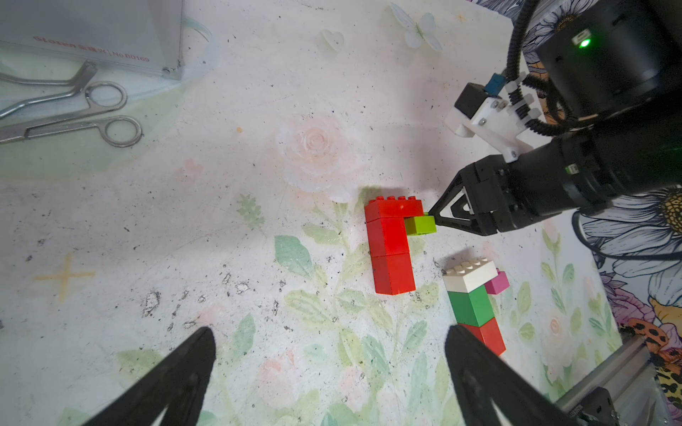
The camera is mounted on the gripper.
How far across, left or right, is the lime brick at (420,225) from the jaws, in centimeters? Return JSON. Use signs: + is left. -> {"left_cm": -10.1}
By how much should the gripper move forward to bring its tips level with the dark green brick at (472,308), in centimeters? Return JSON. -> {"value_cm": 14.3}
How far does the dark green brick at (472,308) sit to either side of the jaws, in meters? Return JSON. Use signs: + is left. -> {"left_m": -0.168}
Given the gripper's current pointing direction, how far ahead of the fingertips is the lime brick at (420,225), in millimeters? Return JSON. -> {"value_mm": 176}
